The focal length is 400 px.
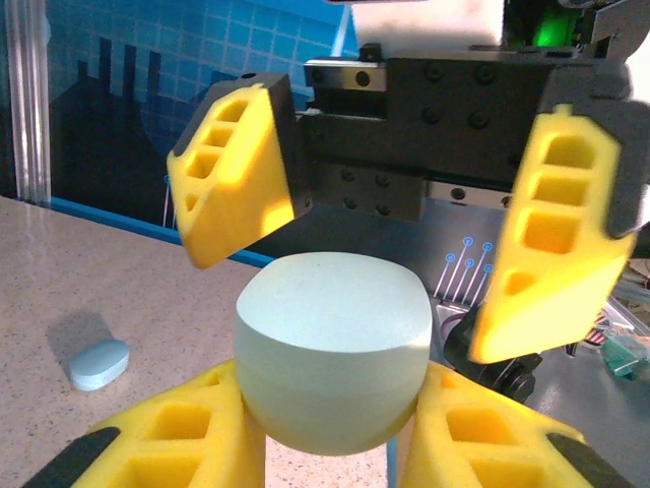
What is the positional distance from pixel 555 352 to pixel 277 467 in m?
0.758

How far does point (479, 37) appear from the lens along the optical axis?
0.433 feet

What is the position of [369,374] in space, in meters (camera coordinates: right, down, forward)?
(0.007, 0.021, 0.064)

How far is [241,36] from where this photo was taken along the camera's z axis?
2.035ft

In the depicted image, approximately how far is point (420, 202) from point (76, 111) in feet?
2.462

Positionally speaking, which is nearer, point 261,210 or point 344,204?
point 261,210

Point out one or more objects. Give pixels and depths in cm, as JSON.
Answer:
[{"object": "speckled beige counter", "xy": [61, 295], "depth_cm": 50.4}, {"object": "pale blue pebble case", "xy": [100, 365], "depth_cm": 38.9}]

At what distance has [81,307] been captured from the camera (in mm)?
492

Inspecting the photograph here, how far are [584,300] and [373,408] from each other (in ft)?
0.179

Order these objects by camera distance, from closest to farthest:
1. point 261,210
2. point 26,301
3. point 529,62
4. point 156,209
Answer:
1. point 529,62
2. point 261,210
3. point 26,301
4. point 156,209

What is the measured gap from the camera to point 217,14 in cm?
61.2

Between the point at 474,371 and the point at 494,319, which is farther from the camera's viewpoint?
the point at 474,371

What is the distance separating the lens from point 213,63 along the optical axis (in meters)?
0.640

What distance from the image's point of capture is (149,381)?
417 mm

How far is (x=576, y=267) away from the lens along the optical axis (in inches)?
3.20

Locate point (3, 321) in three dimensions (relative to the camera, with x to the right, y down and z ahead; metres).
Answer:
(-0.362, 0.088, 0.441)

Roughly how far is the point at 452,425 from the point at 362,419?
0.053 feet

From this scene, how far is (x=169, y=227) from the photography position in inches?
30.11
